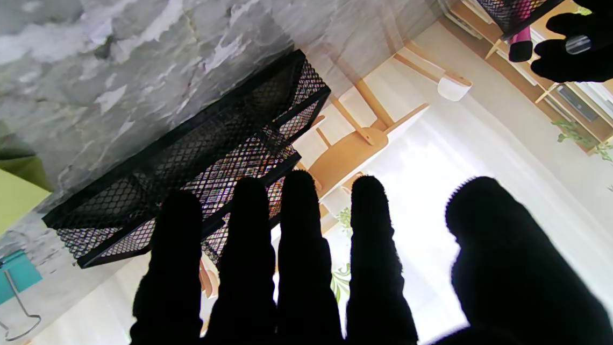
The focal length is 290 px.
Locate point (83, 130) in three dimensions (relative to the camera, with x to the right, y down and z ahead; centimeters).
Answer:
(-10.5, -2.0, 14.0)

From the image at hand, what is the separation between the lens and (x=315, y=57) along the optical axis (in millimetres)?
267

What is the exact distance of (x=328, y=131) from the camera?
52.0cm

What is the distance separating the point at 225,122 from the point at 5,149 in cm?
11.8

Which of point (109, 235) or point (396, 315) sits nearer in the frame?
point (396, 315)

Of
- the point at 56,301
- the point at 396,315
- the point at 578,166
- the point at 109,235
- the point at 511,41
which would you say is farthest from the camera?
the point at 578,166

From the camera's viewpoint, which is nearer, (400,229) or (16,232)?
(16,232)

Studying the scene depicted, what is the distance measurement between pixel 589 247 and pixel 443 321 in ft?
0.82

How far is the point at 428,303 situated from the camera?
1.428ft

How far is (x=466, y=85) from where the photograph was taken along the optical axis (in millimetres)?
503

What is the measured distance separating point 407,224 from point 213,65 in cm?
39.2

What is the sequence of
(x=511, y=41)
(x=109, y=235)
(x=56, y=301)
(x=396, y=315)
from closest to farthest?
(x=396, y=315), (x=109, y=235), (x=511, y=41), (x=56, y=301)

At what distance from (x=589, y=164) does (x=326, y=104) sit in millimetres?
434

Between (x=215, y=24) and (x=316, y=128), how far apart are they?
0.39 metres

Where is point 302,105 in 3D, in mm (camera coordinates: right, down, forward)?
(-3, -50, 220)

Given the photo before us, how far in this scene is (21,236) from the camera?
0.18m

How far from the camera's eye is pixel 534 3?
0.750ft

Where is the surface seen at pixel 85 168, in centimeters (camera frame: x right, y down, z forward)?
(-12.6, -0.3, 17.0)

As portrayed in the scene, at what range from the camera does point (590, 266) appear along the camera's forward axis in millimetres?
424

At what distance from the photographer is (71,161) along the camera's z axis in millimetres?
155

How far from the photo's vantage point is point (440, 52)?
0.52 metres

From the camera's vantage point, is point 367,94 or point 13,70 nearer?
point 13,70

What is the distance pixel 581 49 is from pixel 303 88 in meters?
0.27
